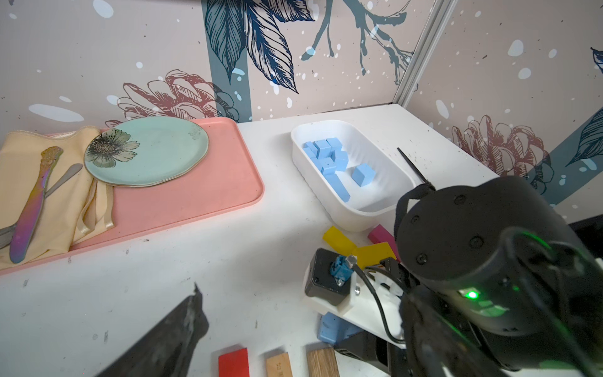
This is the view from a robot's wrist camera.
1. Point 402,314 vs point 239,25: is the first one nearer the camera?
Yes.
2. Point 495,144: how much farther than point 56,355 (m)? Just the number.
0.385
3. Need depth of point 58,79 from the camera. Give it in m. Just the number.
0.362
